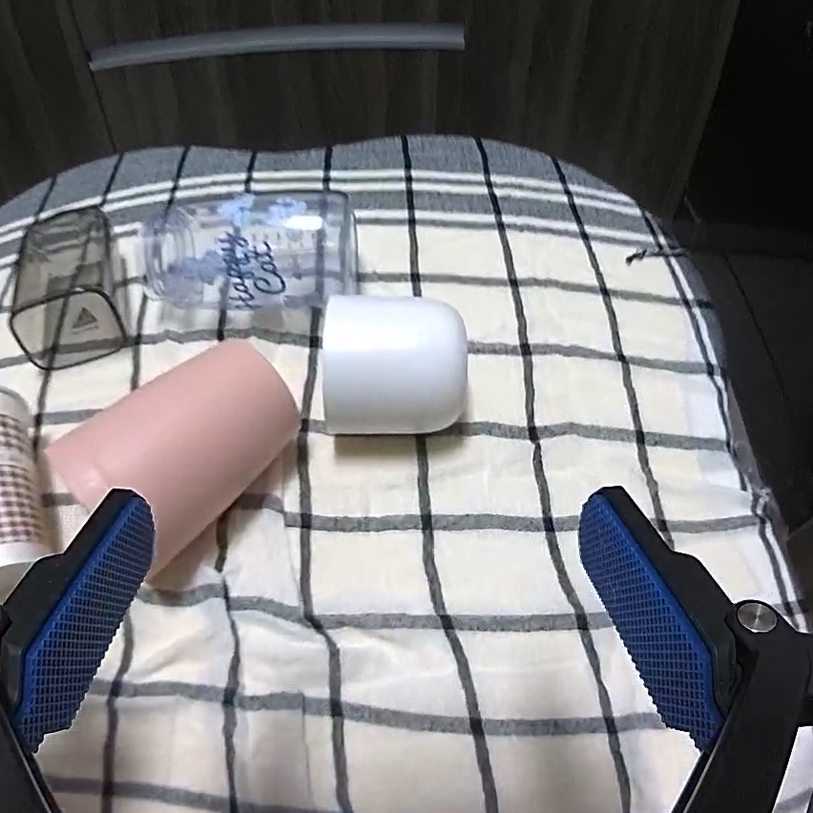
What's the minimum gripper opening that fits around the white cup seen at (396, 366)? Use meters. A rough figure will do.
0.07 metres
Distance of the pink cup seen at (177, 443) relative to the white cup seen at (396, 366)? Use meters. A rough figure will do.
0.10 metres
